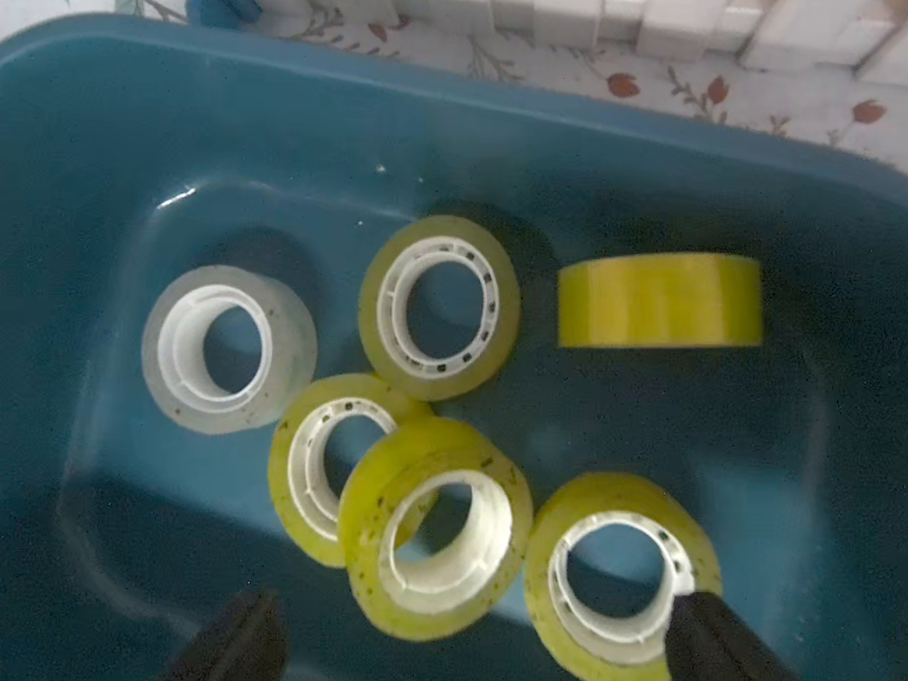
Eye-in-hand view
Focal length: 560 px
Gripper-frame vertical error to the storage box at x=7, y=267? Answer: 1.1 inches up.
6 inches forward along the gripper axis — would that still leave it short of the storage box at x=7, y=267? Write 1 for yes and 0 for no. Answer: 0
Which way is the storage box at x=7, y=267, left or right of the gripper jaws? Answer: Left.
